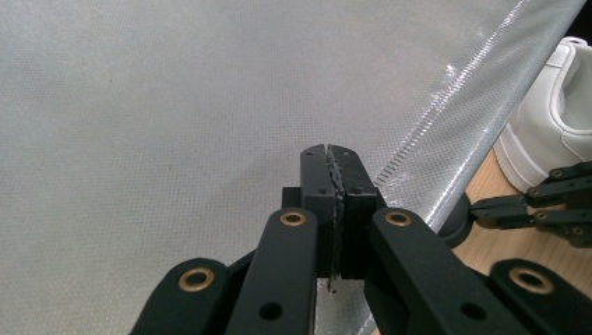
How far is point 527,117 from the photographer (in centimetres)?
29.5

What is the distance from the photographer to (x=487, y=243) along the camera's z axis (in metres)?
0.30

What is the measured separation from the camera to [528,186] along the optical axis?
311 mm

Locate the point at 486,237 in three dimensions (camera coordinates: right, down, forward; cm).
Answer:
(19.2, 7.1, 30.3)

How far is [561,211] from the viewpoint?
0.24 metres

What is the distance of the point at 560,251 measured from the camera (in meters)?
0.30

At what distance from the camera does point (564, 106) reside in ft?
1.10

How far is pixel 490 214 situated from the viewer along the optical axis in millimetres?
267

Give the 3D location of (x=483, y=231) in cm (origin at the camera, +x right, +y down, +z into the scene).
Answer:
(19.0, 6.4, 30.6)

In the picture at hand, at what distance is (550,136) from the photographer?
0.907 feet

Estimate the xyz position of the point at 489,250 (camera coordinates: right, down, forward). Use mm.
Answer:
(191, 82, 297)

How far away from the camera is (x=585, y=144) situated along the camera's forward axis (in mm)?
257
